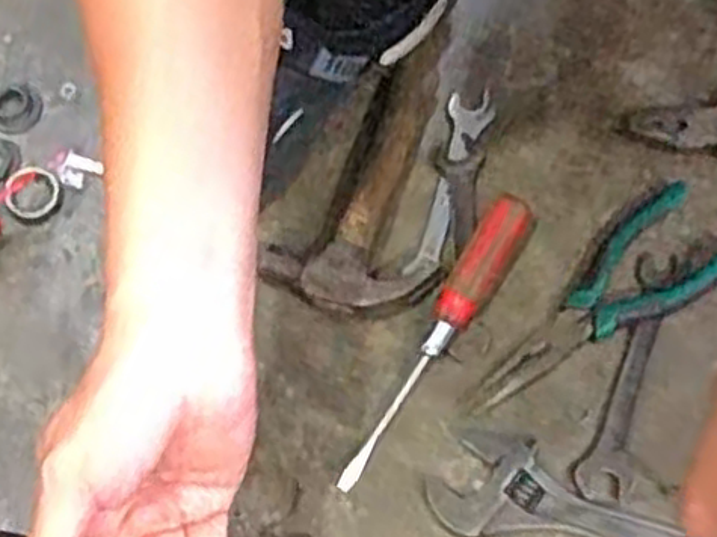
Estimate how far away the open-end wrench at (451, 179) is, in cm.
64.1
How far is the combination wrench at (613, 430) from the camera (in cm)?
59.7
